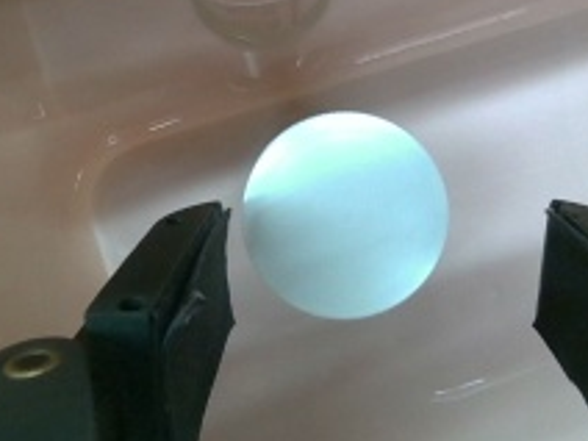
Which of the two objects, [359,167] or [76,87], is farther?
[76,87]

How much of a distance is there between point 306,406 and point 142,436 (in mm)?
106

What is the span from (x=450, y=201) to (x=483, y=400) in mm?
60

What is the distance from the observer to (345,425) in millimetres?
175

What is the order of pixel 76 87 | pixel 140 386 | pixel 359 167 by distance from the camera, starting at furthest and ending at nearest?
pixel 76 87 → pixel 359 167 → pixel 140 386

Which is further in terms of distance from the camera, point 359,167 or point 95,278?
point 95,278

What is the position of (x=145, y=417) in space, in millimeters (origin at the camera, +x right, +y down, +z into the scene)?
(-18, 24, 74)

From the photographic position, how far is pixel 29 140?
0.16 meters

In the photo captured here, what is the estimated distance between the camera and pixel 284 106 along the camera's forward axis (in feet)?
0.54

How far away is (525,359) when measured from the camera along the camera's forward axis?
0.572 feet

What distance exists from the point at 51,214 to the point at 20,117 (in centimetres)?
2.7

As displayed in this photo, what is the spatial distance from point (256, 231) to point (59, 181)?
76mm

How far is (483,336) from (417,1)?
0.10 meters

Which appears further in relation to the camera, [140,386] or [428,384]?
[428,384]

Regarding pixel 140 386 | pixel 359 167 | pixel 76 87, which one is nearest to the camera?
pixel 140 386

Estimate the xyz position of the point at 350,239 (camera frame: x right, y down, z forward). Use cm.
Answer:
(1.1, 0.4, 11.4)

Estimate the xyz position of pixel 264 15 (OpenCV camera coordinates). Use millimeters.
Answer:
(-8, -55, 160)

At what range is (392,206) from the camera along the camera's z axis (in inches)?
4.46

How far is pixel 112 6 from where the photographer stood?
0.518ft

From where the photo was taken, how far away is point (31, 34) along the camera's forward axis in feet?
0.52

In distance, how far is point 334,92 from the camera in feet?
0.54

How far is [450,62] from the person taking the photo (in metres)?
0.16

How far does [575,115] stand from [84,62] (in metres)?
0.14
